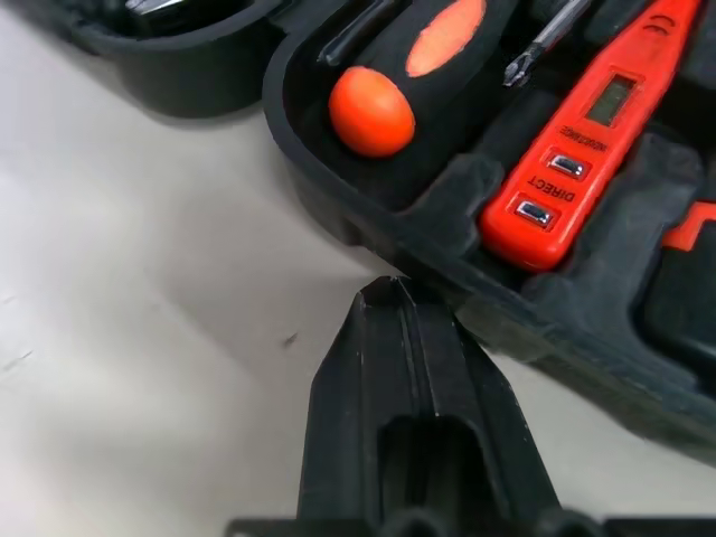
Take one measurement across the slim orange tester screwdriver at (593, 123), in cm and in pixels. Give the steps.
True span ~ 1.7 cm
Edges: (563, 102), (629, 150)
Span in pixels = sqrt((629 - 563)**2 + (150 - 102)**2) = 82 px
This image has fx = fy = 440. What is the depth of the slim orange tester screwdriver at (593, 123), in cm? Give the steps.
Depth = focal length * true span / span in pixels = 440 * 1.7 / 82 = 9.1 cm
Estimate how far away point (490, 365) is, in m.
0.075
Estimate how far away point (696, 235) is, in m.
0.087
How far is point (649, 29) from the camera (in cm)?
10.3
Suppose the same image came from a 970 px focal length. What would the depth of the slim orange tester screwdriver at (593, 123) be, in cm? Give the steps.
Depth = focal length * true span / span in pixels = 970 * 1.7 / 82 = 20.1 cm
